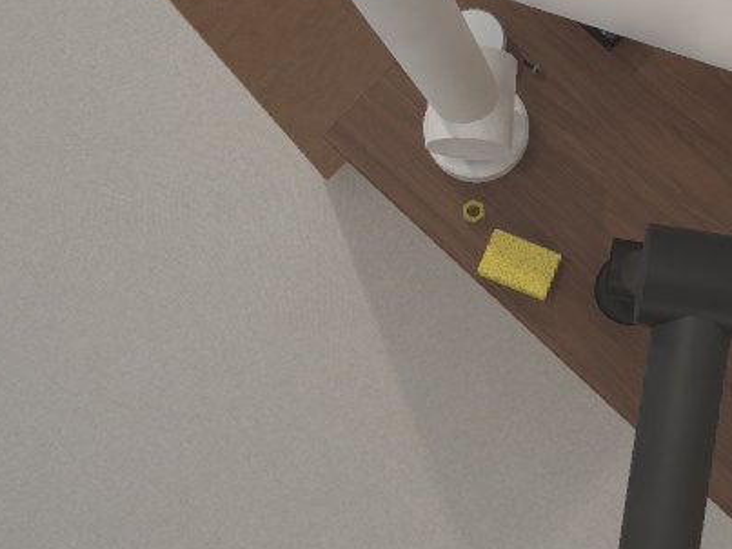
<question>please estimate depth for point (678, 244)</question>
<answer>Approx. 24.6 in.</answer>
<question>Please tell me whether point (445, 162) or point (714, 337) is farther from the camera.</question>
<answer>Point (445, 162).</answer>
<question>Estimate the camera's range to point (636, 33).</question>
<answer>Approx. 30.7 in.</answer>
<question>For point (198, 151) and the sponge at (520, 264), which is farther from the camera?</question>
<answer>Point (198, 151).</answer>
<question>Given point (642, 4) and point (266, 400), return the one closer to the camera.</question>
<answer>Point (642, 4).</answer>
